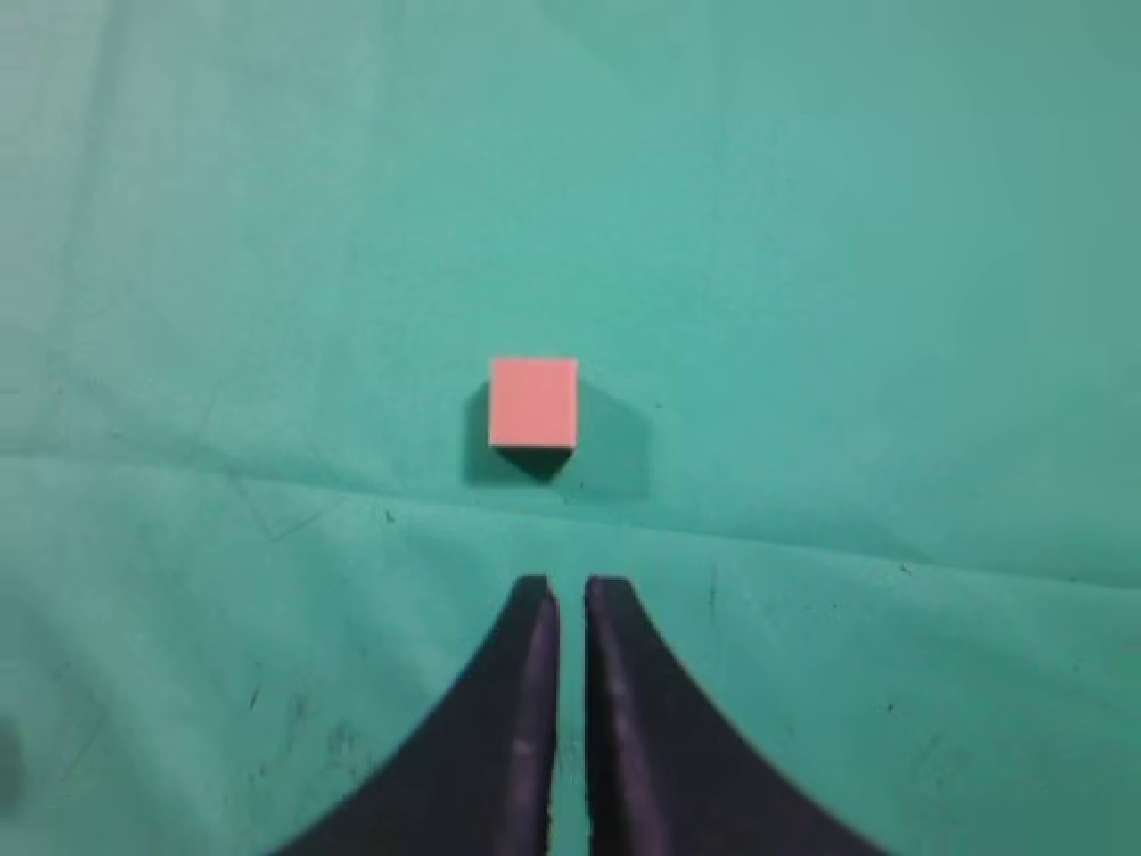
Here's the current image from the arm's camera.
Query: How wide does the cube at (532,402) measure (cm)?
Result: 3.0 centimeters.
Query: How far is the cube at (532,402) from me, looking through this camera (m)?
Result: 0.305 meters.
